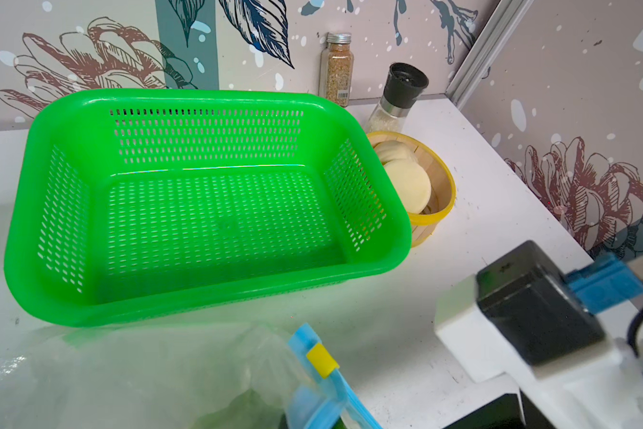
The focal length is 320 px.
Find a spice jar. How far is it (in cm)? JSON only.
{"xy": [407, 80], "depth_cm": 47.8}
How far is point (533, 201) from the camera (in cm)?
60.7
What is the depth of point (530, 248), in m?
0.119
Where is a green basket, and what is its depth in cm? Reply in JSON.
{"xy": [189, 198], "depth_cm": 43.5}
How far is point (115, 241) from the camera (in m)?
0.378
